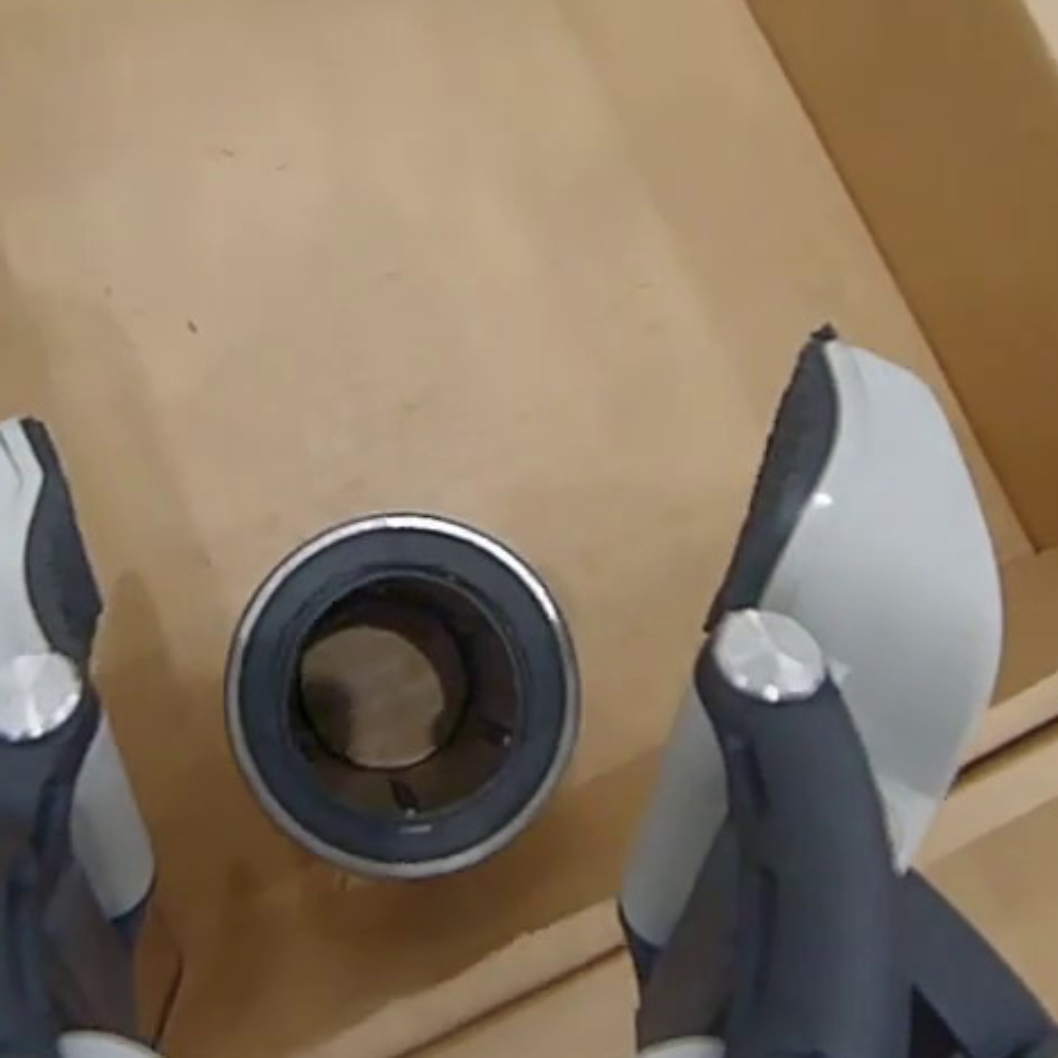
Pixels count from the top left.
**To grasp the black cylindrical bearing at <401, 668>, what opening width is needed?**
About 0.050 m, judging by the image.

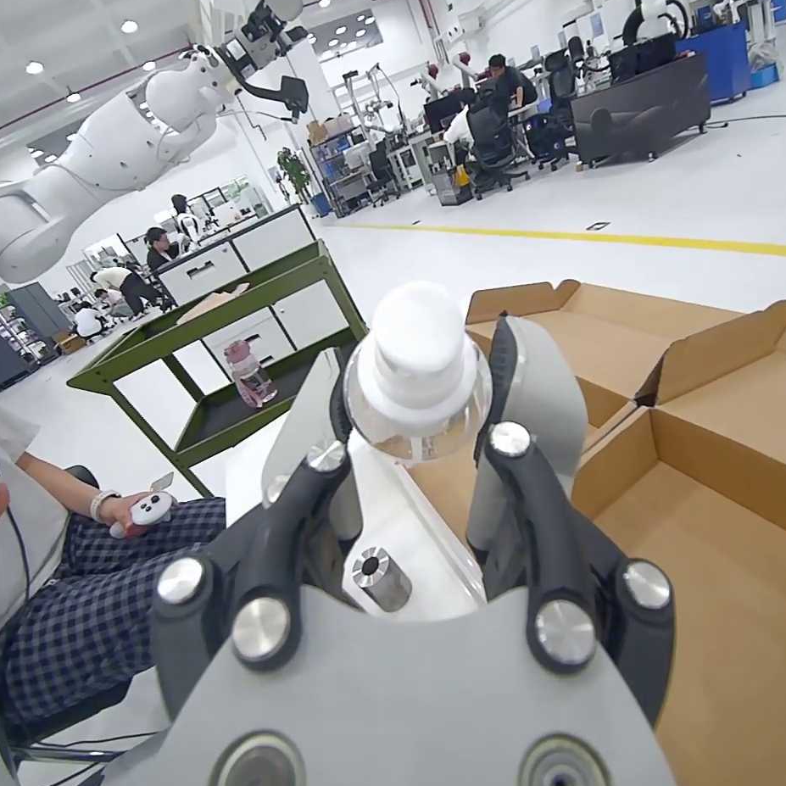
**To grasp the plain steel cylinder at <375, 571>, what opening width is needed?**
About 0.035 m, judging by the image.

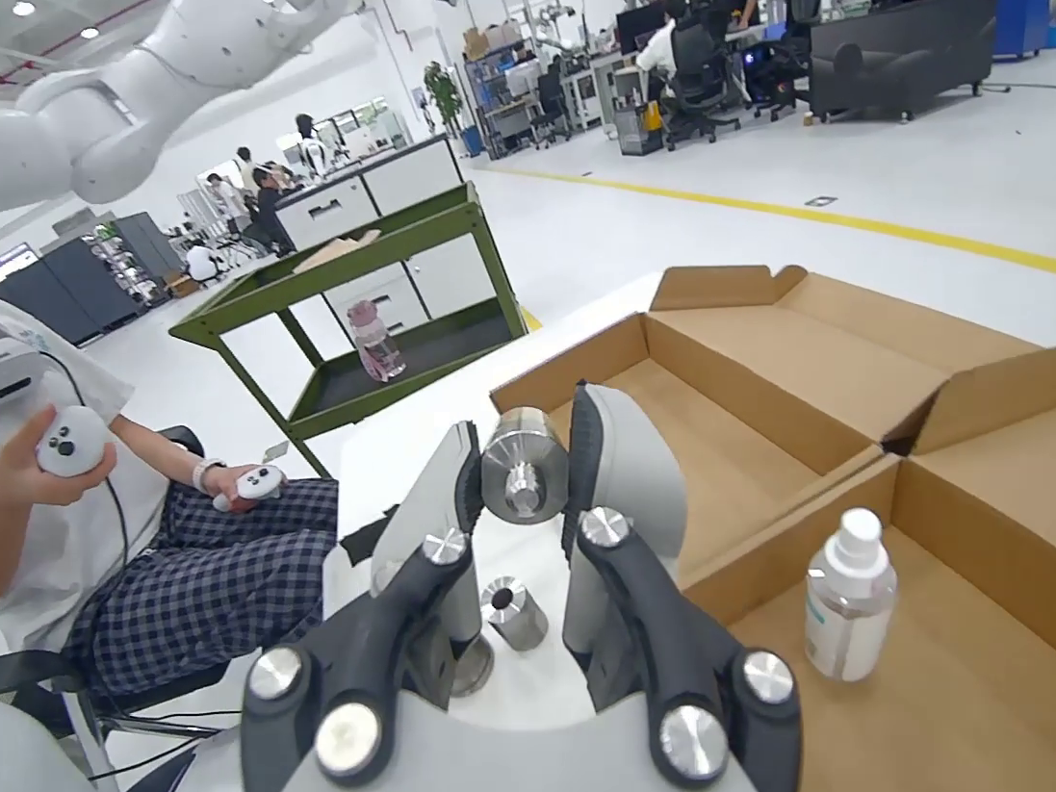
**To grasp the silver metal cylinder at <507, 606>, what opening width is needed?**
About 0.034 m, judging by the image.

